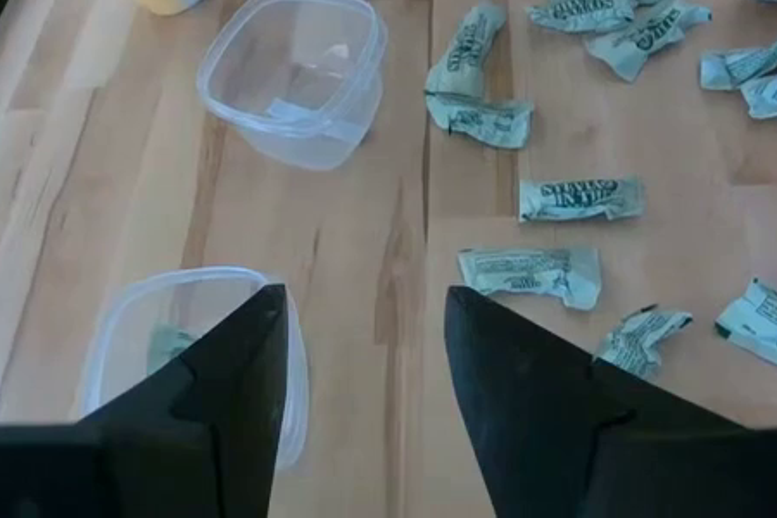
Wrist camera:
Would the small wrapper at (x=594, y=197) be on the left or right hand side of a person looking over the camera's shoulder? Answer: right
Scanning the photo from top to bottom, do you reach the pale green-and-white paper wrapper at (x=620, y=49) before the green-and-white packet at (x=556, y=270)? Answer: yes
